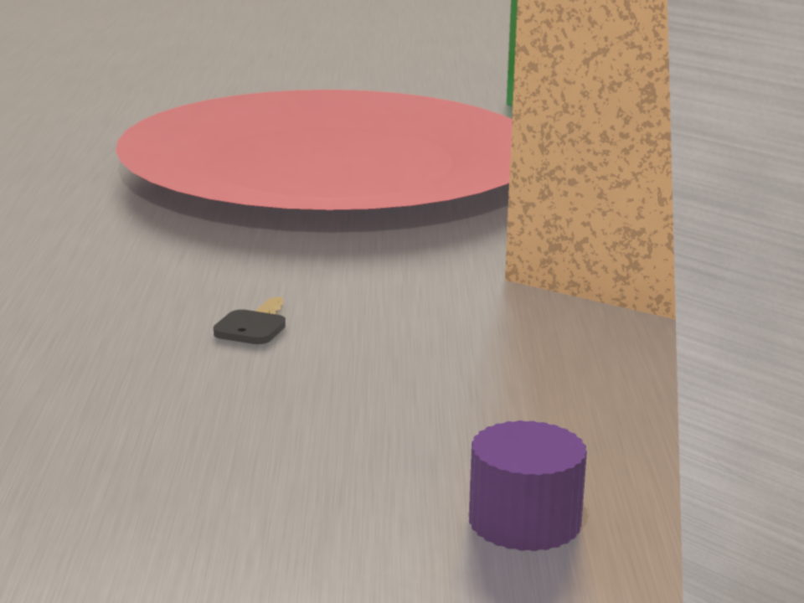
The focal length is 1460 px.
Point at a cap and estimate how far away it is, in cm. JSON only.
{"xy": [527, 485], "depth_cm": 49.0}
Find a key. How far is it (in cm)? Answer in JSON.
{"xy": [252, 323], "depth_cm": 66.9}
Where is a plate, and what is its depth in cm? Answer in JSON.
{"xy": [322, 149], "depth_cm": 92.8}
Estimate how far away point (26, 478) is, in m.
0.540
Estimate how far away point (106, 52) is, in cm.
118.9
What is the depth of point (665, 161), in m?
0.668
